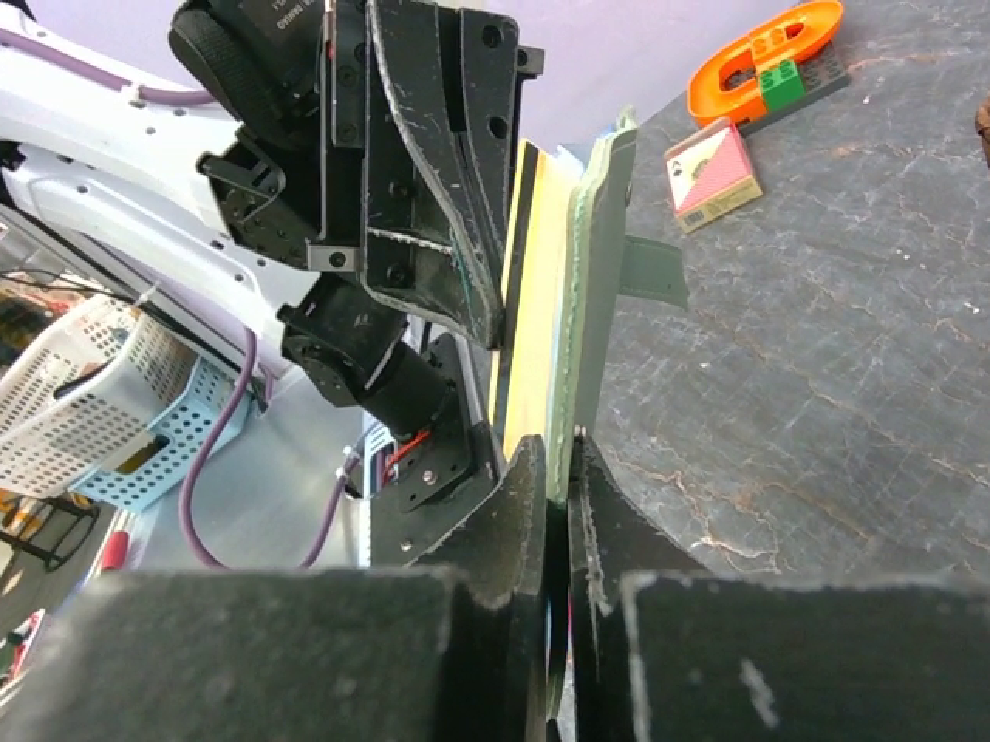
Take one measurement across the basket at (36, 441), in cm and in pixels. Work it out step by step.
True size ~ 25.3 cm
Edges: (9, 490), (151, 318)
Size in pixels = sqrt((151 - 9)**2 + (490 - 318)**2) = 223 px
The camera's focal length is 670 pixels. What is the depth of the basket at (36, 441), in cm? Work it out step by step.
Depth = focal length * true size / size in pixels = 670 * 25.3 / 223 = 76.0 cm
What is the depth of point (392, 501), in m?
0.522
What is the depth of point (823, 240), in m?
0.433
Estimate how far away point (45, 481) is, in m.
0.758
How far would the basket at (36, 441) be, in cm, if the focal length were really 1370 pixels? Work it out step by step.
Depth = focal length * true size / size in pixels = 1370 * 25.3 / 223 = 155.4 cm
